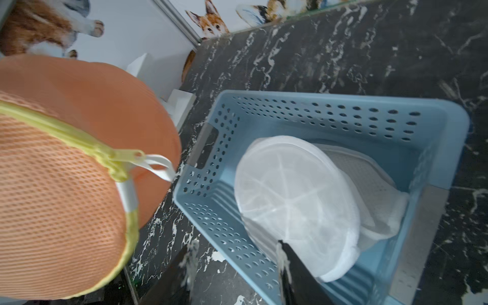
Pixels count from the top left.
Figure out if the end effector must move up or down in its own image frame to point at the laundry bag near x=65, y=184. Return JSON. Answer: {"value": "up"}
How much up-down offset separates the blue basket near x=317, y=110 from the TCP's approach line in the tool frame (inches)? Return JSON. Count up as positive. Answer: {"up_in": 1.4}
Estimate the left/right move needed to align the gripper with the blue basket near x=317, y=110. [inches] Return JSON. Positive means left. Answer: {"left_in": -4.2}
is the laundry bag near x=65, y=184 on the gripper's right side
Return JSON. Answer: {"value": false}
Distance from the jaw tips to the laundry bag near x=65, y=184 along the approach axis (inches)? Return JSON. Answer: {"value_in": 0.9}
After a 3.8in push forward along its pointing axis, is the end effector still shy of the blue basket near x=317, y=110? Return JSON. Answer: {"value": true}
